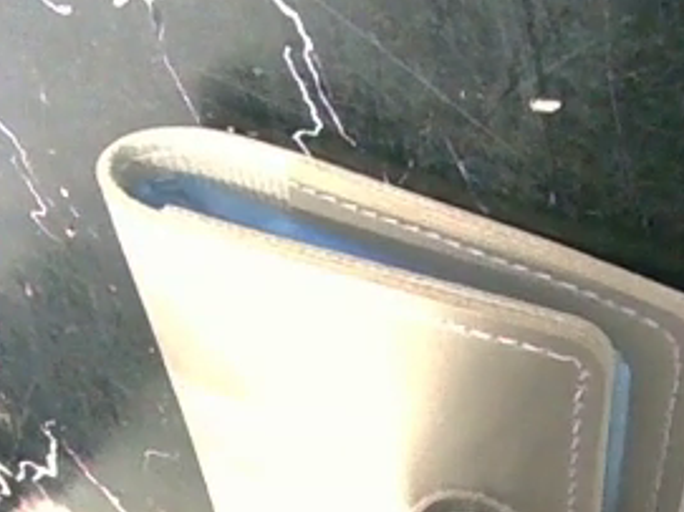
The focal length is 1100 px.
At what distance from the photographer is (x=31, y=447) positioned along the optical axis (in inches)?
10.54

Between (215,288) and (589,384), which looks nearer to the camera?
(589,384)

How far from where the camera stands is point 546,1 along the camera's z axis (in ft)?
0.35

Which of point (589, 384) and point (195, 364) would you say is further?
point (195, 364)

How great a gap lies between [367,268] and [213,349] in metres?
0.04

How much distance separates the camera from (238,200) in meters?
0.14

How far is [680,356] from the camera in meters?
0.12

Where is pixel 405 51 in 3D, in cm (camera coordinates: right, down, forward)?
(0.7, -2.2, 12.2)

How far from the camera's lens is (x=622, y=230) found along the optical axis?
0.12 m

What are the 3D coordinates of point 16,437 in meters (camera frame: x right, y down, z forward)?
(-0.078, 0.044, 0.269)

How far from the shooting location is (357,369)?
0.14m

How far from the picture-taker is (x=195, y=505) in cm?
23.2

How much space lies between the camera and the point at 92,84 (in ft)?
0.53

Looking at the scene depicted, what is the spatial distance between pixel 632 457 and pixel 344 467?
46 millimetres

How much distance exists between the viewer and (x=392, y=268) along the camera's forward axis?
0.420ft

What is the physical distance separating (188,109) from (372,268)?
0.125 ft

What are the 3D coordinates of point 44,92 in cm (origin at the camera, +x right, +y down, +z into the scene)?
(-4.3, -2.3, 16.9)

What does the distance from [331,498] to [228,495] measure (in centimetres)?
2.7

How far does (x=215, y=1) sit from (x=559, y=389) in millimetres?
61

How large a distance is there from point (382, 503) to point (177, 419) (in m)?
0.07
